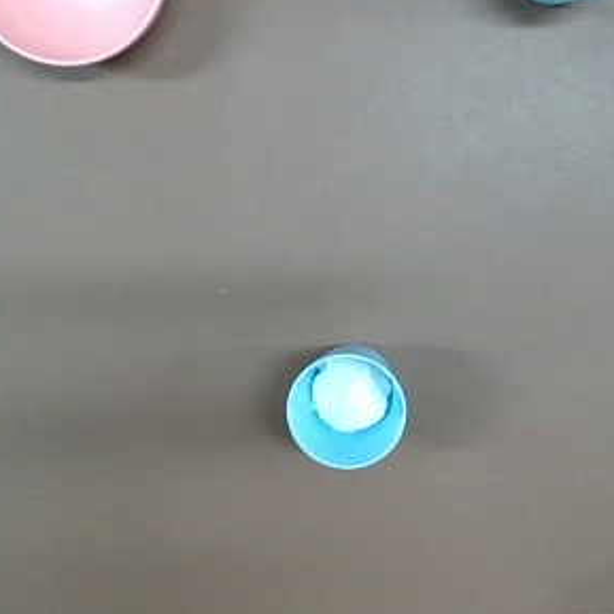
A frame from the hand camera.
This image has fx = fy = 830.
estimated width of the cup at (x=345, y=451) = 0.081 metres.
